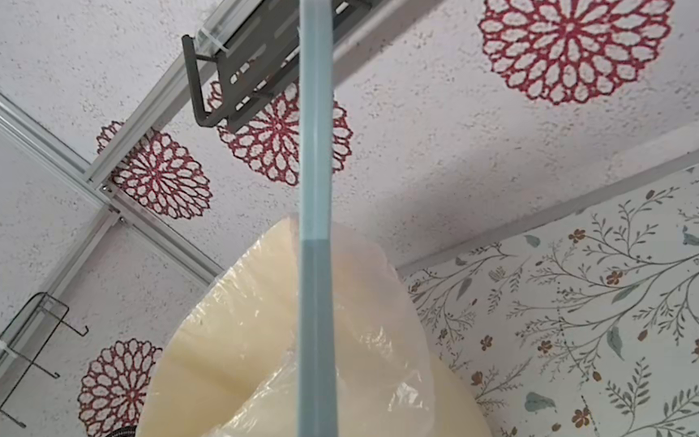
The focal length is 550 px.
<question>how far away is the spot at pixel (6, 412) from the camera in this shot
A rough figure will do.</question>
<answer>Roughly 75 centimetres.</answer>
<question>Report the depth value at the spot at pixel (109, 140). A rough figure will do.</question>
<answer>It's about 86 centimetres away.</answer>
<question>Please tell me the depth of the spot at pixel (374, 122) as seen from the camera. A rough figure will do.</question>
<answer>Its depth is about 69 centimetres.</answer>
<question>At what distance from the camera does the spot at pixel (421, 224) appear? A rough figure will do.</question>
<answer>I'd say 79 centimetres.</answer>
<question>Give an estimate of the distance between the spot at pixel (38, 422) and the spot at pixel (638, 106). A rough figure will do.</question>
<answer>About 88 centimetres apart.</answer>
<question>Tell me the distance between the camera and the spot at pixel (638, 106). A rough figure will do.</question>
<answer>Roughly 58 centimetres.</answer>
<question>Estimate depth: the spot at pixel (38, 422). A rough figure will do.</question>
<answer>Maybe 79 centimetres.</answer>
